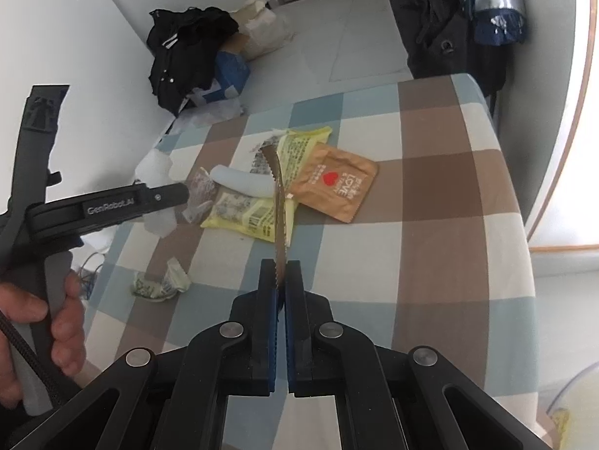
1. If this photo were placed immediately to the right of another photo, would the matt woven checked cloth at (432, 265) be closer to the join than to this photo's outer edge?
No.
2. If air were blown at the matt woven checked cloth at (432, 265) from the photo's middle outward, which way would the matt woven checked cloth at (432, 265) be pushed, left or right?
Right.
